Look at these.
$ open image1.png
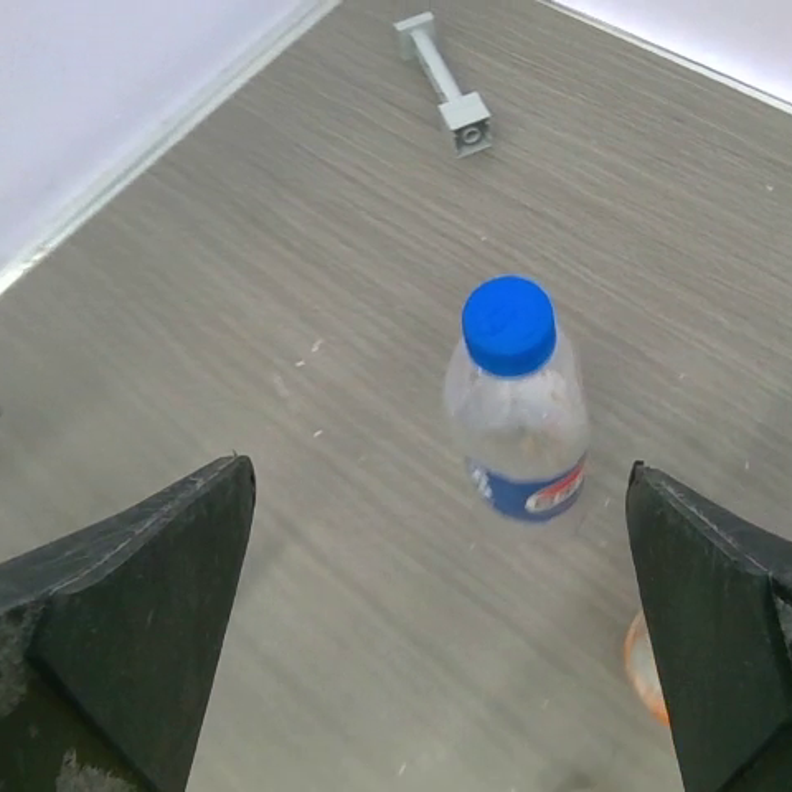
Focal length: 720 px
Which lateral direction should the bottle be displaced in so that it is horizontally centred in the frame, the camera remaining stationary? Left.
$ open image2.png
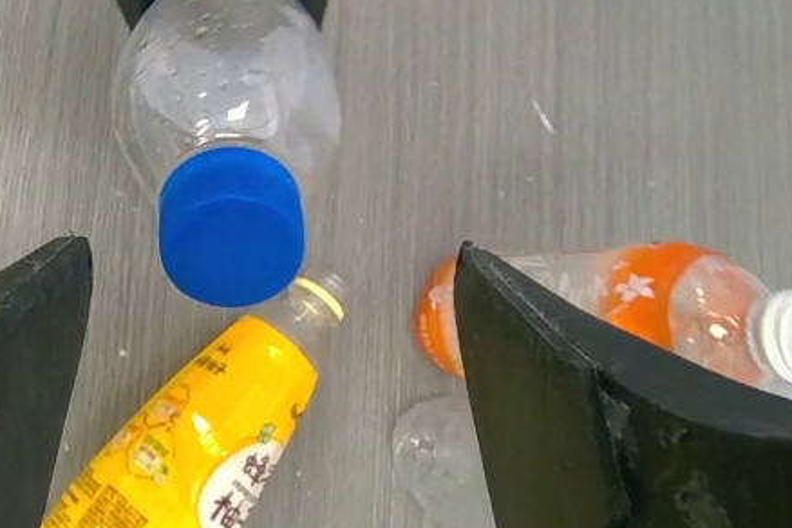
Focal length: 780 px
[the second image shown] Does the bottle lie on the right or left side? Left.
